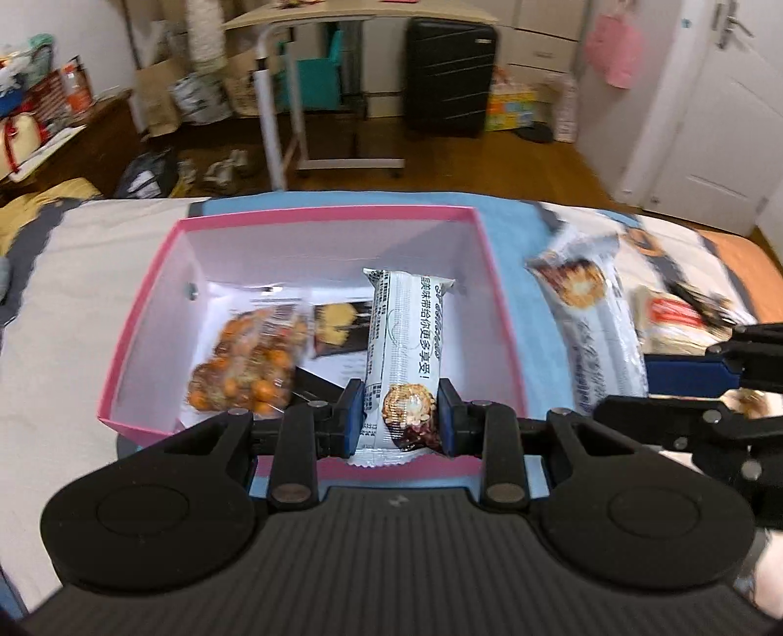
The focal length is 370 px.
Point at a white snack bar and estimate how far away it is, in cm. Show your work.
Location: (406, 343)
Edges: (367, 367), (440, 373)
Apparent size = sqrt((440 - 367)^2 + (373 - 367)^2) = 73 px
Actual size: about 3.1 cm
Distance = focal length * actual size / apparent size = 370 * 3.1 / 73 = 15.7 cm
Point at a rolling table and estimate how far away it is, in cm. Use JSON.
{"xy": [268, 114], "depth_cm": 75.1}
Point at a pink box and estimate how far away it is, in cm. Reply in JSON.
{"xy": [147, 303], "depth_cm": 25.1}
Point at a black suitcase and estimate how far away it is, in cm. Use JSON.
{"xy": [450, 73], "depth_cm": 122.1}
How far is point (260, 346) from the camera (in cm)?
29.3
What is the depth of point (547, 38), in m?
1.257
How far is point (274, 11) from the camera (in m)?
0.609
